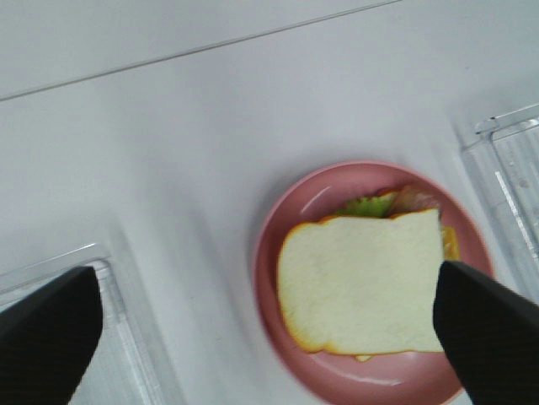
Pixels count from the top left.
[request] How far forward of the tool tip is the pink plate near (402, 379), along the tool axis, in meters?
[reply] About 0.168 m along the axis.
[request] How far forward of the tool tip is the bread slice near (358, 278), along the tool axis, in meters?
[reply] About 0.174 m along the axis.
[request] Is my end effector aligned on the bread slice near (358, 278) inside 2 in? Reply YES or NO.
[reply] NO
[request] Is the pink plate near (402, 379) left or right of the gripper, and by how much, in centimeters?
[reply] Maybe 11.6 cm right.
